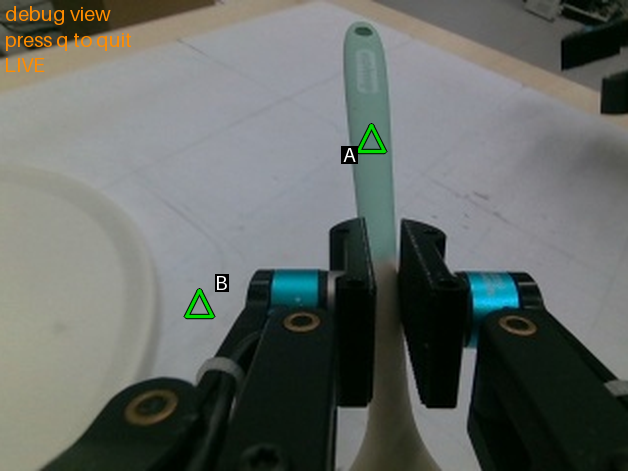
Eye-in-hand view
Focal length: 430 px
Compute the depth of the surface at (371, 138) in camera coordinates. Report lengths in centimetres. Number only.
11.2
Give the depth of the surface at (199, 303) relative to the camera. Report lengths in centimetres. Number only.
20.0
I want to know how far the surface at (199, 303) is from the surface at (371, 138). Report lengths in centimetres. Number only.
12.4
